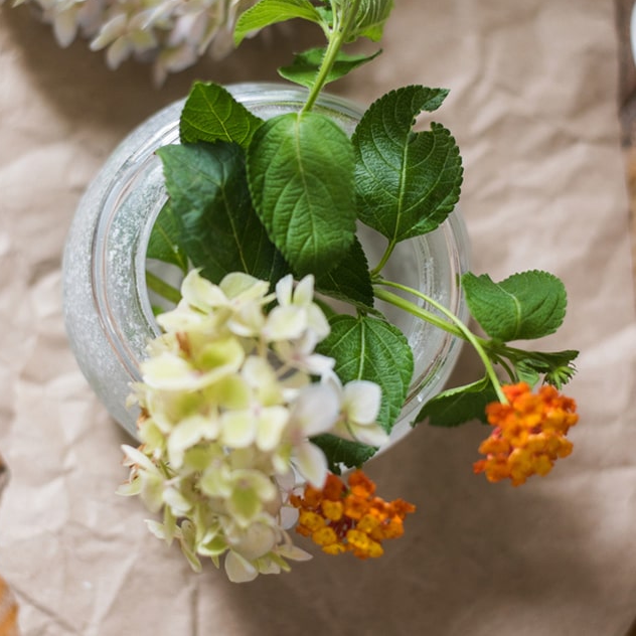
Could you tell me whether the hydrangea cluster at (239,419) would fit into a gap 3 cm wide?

no

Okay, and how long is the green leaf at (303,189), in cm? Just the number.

4.6

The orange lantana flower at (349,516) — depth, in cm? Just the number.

38.5

